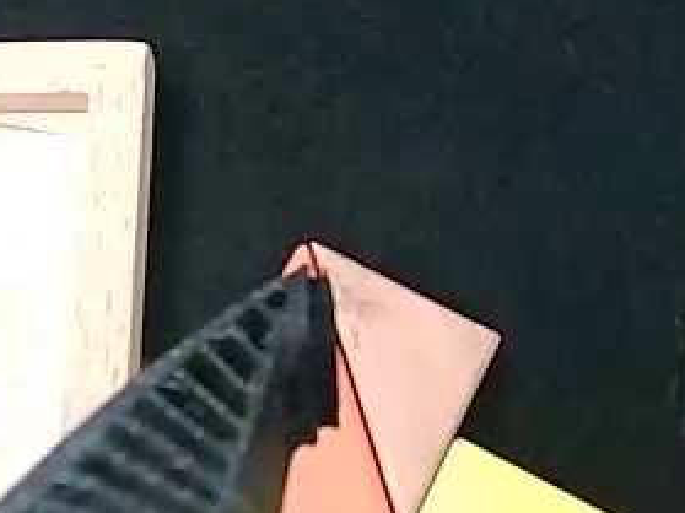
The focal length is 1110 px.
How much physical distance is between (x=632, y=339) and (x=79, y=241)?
0.097 meters

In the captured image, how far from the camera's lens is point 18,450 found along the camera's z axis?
186 mm

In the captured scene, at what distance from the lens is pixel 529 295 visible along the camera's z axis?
19.5cm

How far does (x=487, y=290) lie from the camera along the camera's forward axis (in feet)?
0.641

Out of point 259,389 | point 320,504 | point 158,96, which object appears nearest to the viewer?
point 259,389

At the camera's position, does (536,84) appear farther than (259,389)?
Yes

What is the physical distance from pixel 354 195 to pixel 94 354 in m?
0.052

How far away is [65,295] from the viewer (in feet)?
0.636

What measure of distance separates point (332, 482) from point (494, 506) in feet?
0.084

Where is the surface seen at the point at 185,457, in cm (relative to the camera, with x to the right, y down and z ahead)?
(-1.4, 1.8, 10.4)

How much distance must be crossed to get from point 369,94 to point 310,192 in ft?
0.074

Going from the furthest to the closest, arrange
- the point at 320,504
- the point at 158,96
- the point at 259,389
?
the point at 158,96, the point at 320,504, the point at 259,389

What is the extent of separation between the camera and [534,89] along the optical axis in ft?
0.682

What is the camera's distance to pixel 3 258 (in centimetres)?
19.6

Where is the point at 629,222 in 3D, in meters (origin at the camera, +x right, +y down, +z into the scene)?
(0.052, -0.006, 0.200)

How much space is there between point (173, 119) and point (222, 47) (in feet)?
0.056

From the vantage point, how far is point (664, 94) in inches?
8.18

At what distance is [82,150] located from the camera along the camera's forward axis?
7.96 inches

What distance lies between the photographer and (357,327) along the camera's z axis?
7.44 inches

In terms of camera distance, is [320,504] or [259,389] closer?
[259,389]

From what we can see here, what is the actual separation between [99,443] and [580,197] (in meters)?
0.119

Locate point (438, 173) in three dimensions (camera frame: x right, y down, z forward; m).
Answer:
(0.017, -0.015, 0.202)
